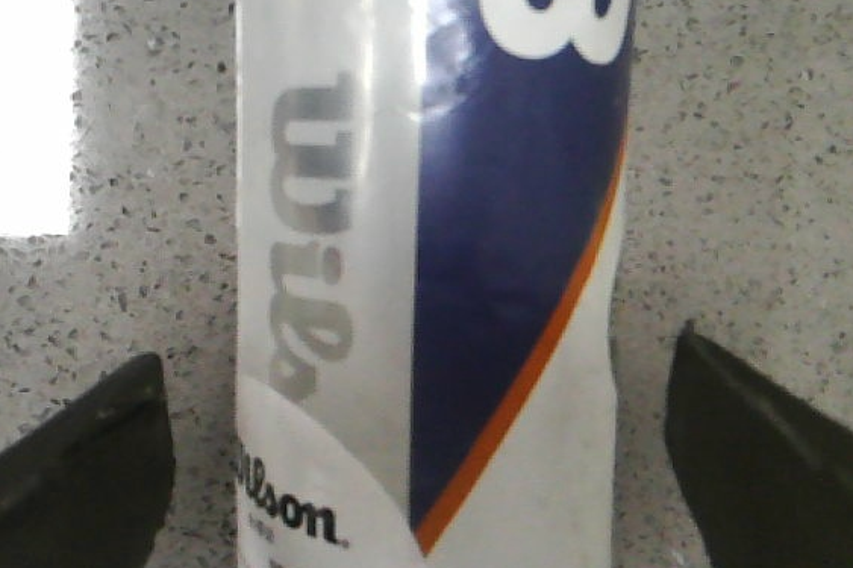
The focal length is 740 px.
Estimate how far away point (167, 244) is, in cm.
16.7
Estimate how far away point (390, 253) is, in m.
0.11
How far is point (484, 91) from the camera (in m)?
0.10
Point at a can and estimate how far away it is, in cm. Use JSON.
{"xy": [426, 229], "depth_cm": 10.5}
